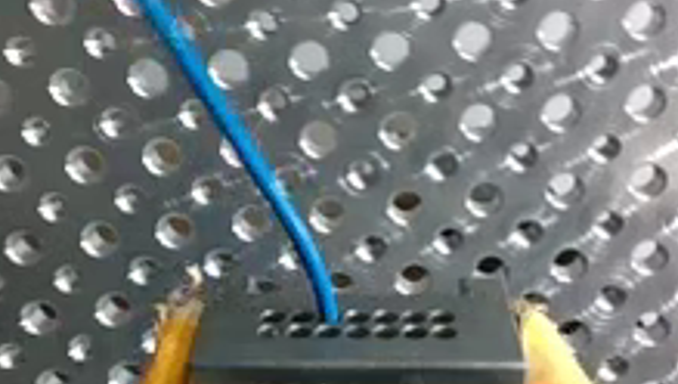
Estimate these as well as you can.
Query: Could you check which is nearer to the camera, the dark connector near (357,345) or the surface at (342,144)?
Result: The dark connector near (357,345).
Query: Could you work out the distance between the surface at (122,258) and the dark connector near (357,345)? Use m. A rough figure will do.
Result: 0.14 meters.
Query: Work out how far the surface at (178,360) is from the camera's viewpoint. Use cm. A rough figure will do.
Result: 12 centimeters.
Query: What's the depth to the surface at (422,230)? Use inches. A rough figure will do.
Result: 9 inches.
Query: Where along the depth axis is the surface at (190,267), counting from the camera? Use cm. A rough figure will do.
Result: 24 centimeters.
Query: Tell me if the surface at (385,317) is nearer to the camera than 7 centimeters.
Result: Nope.
